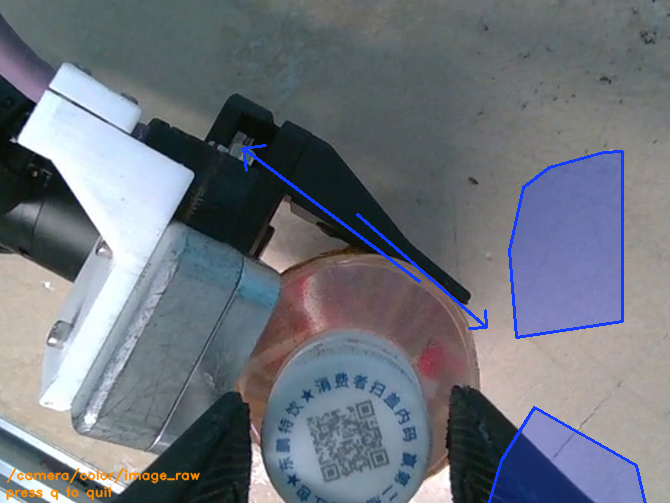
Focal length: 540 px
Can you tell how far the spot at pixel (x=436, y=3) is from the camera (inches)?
10 inches.

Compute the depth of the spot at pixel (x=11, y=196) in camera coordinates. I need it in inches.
The spot at pixel (x=11, y=196) sits about 6 inches away.

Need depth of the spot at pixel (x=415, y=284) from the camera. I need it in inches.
It's 5 inches away.

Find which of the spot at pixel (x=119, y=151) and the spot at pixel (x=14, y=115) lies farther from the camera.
My answer is the spot at pixel (x=14, y=115).

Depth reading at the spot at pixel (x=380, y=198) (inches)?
Looks like 11 inches.

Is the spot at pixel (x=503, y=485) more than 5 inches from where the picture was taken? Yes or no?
No.

